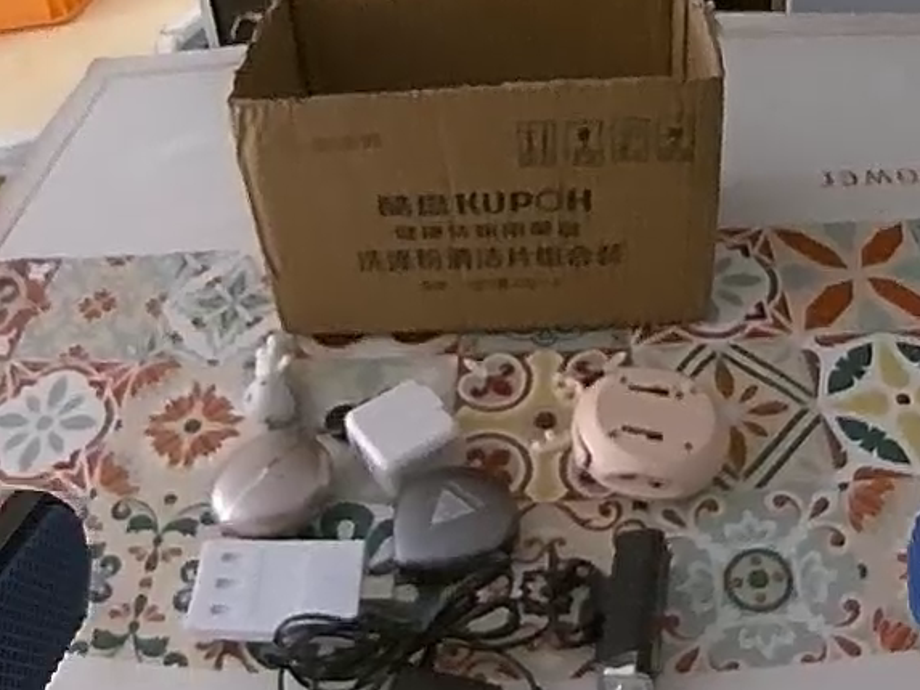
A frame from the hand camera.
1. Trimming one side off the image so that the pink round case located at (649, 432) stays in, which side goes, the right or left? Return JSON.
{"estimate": "left"}
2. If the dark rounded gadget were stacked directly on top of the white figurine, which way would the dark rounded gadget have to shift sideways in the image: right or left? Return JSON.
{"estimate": "left"}
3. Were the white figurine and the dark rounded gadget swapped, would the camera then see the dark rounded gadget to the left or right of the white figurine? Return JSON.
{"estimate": "left"}
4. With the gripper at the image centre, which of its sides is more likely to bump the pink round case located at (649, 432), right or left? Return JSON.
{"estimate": "right"}
